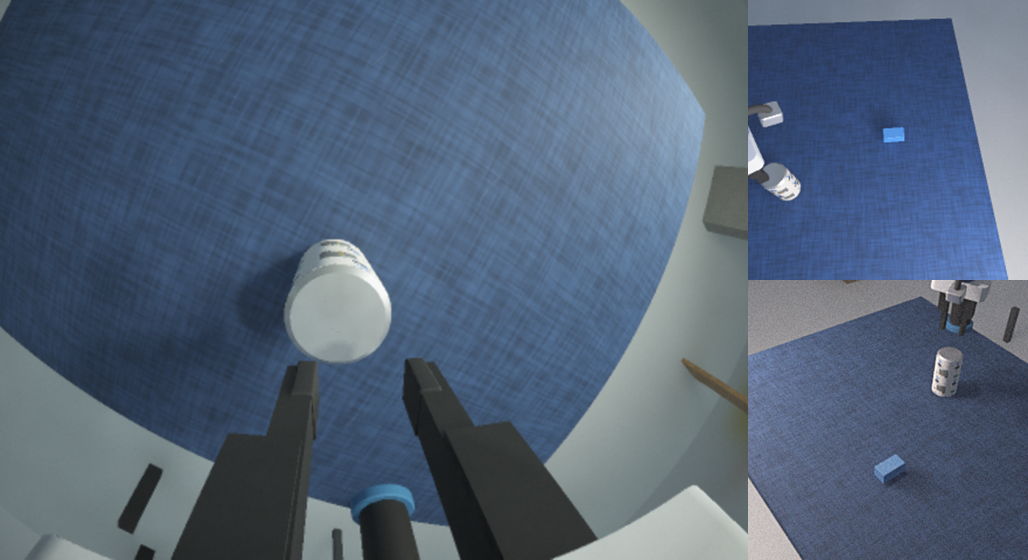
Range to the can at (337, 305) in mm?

197 millimetres

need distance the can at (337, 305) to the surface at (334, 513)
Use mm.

1867 millimetres

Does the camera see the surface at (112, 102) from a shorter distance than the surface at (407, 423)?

yes

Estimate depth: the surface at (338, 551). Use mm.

1418 millimetres

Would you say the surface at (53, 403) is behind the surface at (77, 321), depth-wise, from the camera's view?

yes

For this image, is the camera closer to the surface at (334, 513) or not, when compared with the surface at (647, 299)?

no

